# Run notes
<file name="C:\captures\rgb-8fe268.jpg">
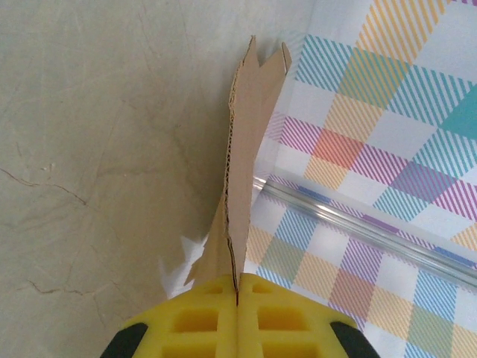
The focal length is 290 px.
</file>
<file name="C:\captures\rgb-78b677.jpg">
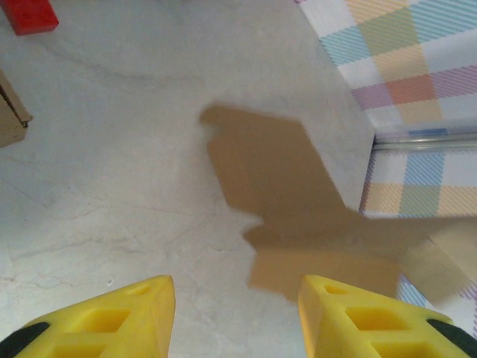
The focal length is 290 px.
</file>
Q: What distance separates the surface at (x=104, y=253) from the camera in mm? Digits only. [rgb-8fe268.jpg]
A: 193
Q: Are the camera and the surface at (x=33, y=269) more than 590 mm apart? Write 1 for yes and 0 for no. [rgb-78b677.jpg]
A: 0
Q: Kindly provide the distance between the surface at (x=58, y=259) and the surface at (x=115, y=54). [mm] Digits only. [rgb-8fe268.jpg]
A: 109
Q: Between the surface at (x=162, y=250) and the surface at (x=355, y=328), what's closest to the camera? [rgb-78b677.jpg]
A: surface at (x=355, y=328)
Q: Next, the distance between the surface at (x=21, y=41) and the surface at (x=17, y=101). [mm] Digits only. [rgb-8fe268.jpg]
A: 20
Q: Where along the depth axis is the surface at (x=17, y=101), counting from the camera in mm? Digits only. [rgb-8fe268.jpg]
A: 101
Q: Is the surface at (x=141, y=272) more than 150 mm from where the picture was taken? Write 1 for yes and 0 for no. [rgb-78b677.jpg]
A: 1
